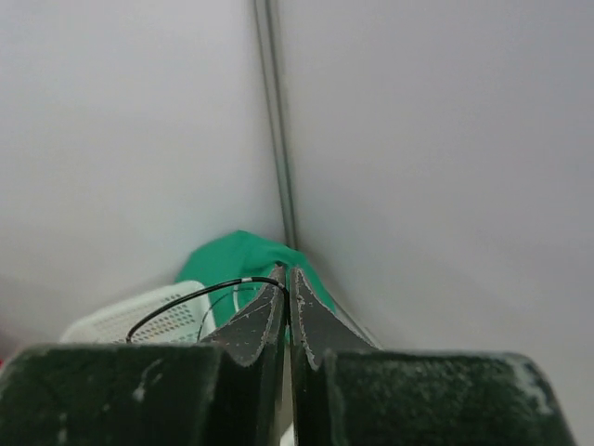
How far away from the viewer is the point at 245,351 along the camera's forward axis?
0.069 meters

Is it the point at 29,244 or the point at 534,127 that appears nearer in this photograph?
the point at 534,127

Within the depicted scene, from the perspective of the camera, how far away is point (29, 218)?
1.910 ft

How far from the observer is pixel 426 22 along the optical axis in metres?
0.336

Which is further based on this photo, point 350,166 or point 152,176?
point 152,176

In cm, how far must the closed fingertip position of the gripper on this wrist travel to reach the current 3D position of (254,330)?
6.6

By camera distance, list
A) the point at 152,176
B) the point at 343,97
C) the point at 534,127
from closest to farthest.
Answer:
1. the point at 534,127
2. the point at 343,97
3. the point at 152,176

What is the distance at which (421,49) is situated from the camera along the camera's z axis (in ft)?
1.162

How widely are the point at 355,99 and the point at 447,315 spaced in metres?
0.319

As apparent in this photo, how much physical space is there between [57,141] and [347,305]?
60.8 centimetres

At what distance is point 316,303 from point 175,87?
586 mm

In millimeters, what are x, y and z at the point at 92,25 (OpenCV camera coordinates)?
(-280, -275, 493)

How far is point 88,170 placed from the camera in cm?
59.1

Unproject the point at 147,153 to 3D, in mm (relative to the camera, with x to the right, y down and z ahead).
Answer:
(-259, -125, 627)

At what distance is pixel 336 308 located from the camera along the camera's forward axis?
79.3cm

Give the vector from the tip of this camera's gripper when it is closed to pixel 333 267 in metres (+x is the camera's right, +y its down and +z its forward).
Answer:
(0.082, 0.067, 0.624)

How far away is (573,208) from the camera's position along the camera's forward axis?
28.9 centimetres

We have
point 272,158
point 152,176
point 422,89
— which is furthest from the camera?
point 272,158

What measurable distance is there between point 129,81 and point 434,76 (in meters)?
0.445

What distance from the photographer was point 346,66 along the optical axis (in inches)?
18.45

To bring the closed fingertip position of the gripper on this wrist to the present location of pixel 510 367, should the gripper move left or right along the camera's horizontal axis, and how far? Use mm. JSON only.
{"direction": "right", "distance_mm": 23}

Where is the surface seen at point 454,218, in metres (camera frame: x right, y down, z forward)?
(0.179, -0.008, 0.412)

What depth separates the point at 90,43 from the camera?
0.502 m

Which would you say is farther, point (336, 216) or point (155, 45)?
point (336, 216)

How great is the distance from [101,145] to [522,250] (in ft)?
1.972

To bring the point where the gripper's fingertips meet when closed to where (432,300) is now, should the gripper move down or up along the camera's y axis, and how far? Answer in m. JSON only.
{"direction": "down", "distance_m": 0.085}

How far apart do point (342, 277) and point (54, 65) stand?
23.55 inches
